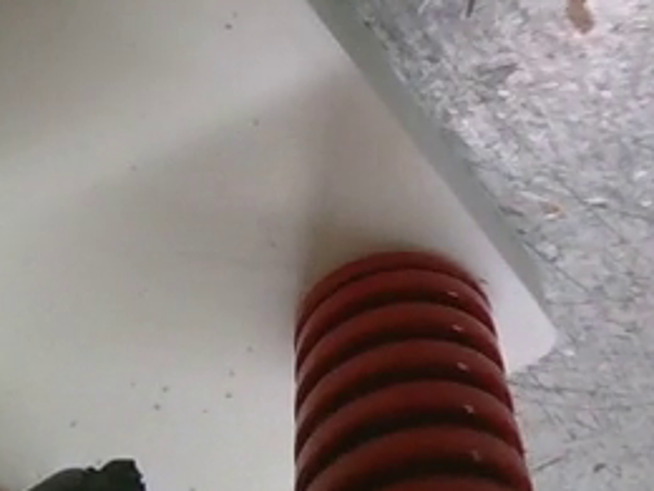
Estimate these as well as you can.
<question>Which object lies further away from the lens, the large spring at (411, 462) or the point at (637, 71)?</question>
<answer>the point at (637, 71)</answer>
<question>Which object lies further away from the lens, the point at (647, 33) or the point at (182, 444)?</question>
<answer>the point at (182, 444)</answer>
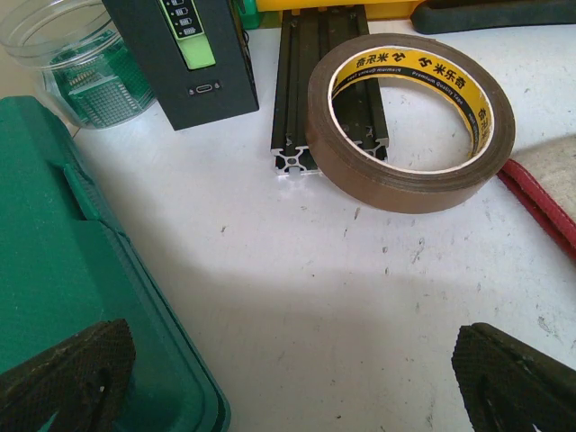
<question>Which object lies further away from the lens, the brown tape roll at (405, 184) or the green case at (54, 270)?</question>
<answer>the brown tape roll</answer>
<question>Which object lies further away from the lens, the point at (15, 119) or the point at (501, 57)?</question>
<answer>the point at (501, 57)</answer>
